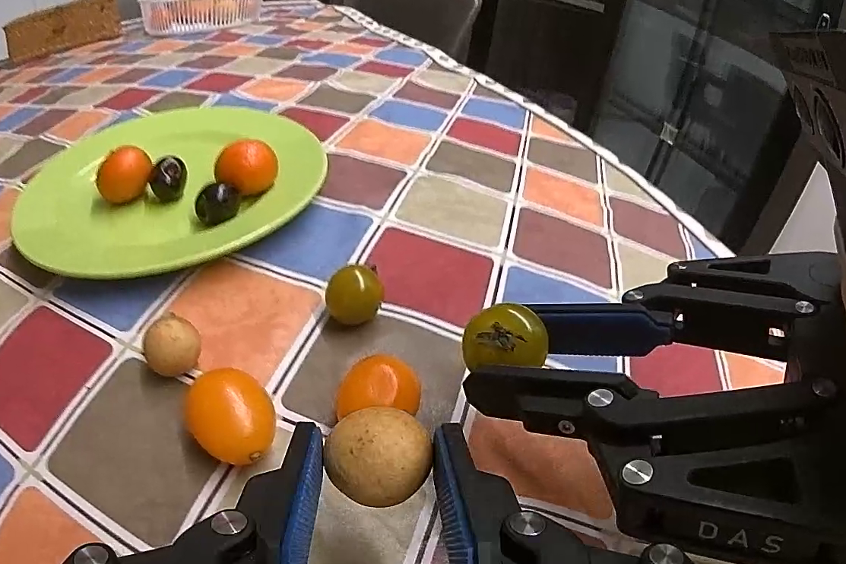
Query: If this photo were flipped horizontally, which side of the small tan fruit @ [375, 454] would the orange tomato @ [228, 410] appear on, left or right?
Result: right
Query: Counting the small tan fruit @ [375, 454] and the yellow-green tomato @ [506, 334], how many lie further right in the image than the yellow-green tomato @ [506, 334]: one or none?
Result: none
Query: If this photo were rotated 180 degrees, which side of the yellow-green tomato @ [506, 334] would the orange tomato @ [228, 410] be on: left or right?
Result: right
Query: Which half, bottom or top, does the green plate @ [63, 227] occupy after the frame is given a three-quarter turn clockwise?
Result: bottom
